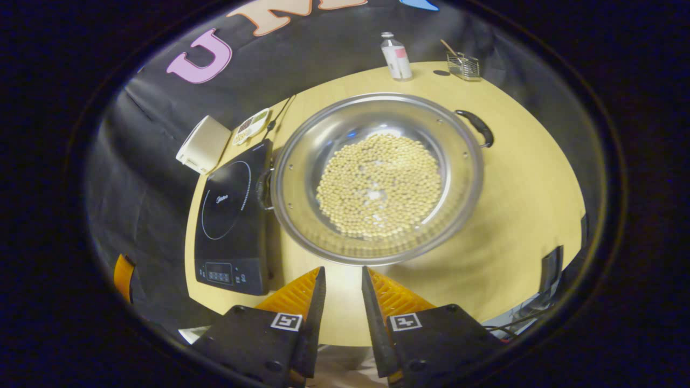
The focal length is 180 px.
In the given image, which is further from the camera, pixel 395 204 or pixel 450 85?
pixel 450 85

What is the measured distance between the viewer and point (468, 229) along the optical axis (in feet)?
0.62

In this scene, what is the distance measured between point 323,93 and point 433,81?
33.2cm

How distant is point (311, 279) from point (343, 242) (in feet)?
0.38

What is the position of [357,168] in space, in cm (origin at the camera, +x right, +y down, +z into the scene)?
(1.9, -5.5, 28.2)

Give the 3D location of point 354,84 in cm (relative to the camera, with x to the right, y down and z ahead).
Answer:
(2.5, -38.4, 41.3)

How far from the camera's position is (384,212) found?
23.9 cm

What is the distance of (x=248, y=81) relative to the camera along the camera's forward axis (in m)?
0.40

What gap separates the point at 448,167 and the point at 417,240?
126 millimetres

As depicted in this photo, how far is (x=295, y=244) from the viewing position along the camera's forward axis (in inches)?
10.64

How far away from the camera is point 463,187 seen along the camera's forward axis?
18.0 cm

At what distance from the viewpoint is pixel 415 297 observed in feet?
0.28

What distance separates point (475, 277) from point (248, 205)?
389 mm

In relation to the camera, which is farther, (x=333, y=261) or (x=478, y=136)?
(x=478, y=136)

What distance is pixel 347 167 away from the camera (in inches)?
11.38

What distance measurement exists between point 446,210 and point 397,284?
13.5cm

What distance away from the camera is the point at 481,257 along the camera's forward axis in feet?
0.55

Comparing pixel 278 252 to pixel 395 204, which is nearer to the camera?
pixel 395 204

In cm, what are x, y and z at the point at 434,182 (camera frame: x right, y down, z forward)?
(12.5, -2.5, 22.4)

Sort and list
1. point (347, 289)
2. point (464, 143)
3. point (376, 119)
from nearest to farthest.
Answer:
point (464, 143), point (347, 289), point (376, 119)

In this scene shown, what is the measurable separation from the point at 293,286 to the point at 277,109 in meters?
0.62

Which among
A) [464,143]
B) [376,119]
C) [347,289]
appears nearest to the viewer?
[464,143]

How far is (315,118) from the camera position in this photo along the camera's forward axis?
10.62 inches
